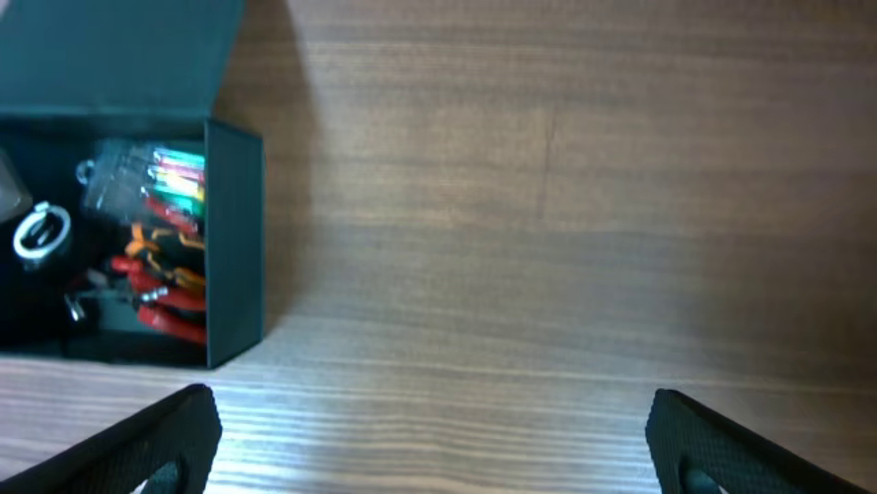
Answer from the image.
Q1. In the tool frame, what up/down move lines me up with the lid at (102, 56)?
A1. up 0.063 m

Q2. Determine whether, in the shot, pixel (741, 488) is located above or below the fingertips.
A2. below

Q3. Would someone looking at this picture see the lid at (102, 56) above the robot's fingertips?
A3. yes

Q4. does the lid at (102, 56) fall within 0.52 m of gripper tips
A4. yes

